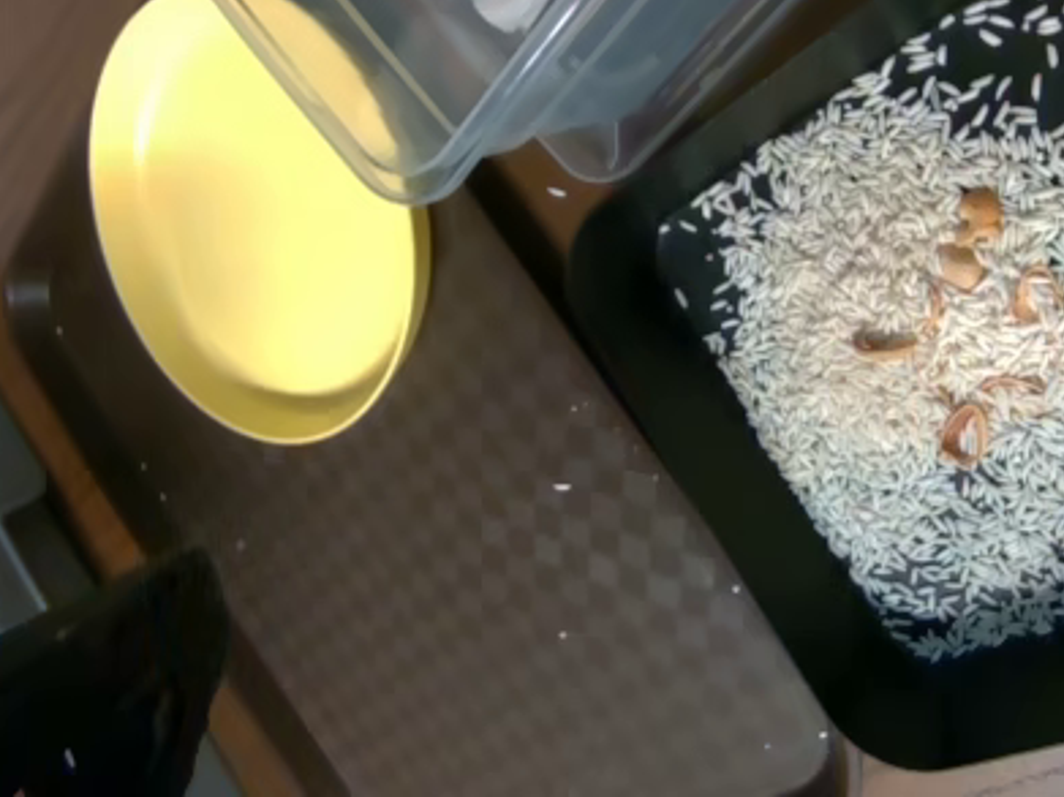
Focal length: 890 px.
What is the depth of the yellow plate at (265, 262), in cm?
38.5
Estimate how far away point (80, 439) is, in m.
0.464
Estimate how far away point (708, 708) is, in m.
0.324
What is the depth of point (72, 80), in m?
0.413
